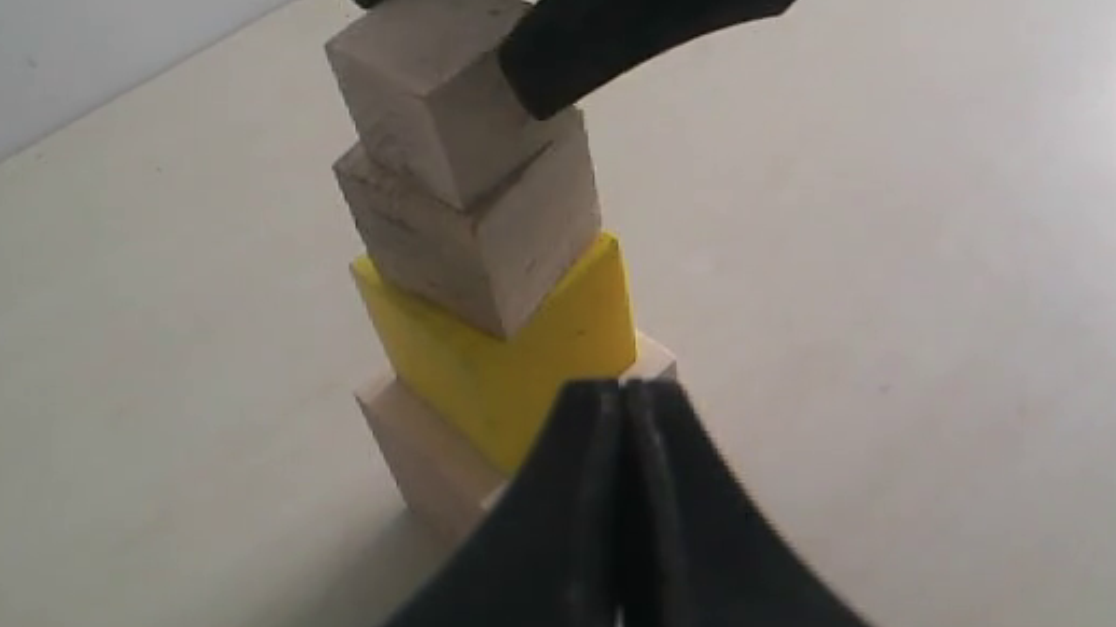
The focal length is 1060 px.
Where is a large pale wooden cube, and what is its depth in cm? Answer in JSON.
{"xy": [440, 117], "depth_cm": 25.0}
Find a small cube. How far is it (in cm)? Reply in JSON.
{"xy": [487, 261], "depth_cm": 27.6}
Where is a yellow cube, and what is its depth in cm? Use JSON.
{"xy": [492, 386], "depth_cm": 30.6}
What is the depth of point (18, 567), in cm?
42.7
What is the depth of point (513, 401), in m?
0.317
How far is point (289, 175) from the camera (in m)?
0.584
